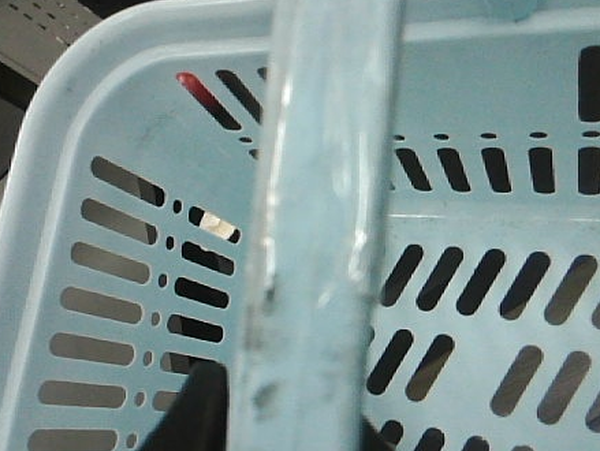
### What distance is point [526, 181] from the camera at?
a. 0.411 meters
b. 0.288 meters
c. 0.588 meters
b

### In three-dimensional space, how far apart are point [267, 440] and the handle @ [316, 212]?
a. 0.044 meters
b. 0.077 meters
c. 0.026 meters
c

### Which sits further from the lens, point [243, 104] or point [198, 410]?
a. point [243, 104]
b. point [198, 410]
a

### What's the distance from my viewpoint to the handle @ [316, 212]?
a. 0.598 meters
b. 0.153 meters
c. 0.077 meters
d. 0.302 meters
c

### Depth difference? point [92, 413] vs. point [267, 440].
a. 0.186 meters
b. 0.261 meters
c. 0.365 meters
d. 0.512 meters
a

